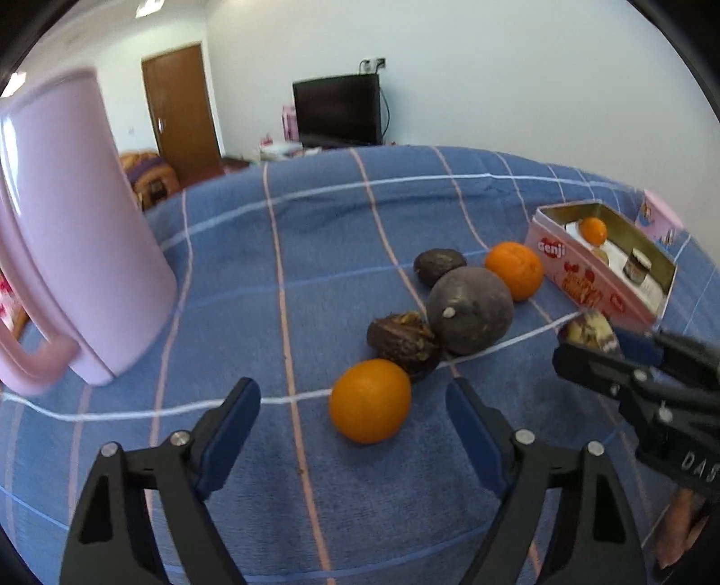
Operator: Which of the dark wrinkled fruit at 439,267 and the broken dark fruit at 403,342 is at the front, depth-wise?
Robot: The broken dark fruit
Operator: When you look at this picture and think about how far things are from the camera, which would you say is nearer, the point at 530,380 or the small orange at 370,401?
Robot: The small orange at 370,401
Operator: depth from camera for the round purple fruit at 470,311
Use mm.
Robot: 126 millimeters
Operator: Give the 3D distance separating the round purple fruit at 470,311 and the dark wrinkled fruit at 439,267. Use mm.
Robot: 60 millimeters
Operator: What depth does the camera see the blue checked cloth at 315,234 at, in mm?
Robot: 229 millimeters
Operator: Based on this photo, what's the distance between the big orange at 515,270 and the point at 395,148, in mm?
Robot: 179 millimeters
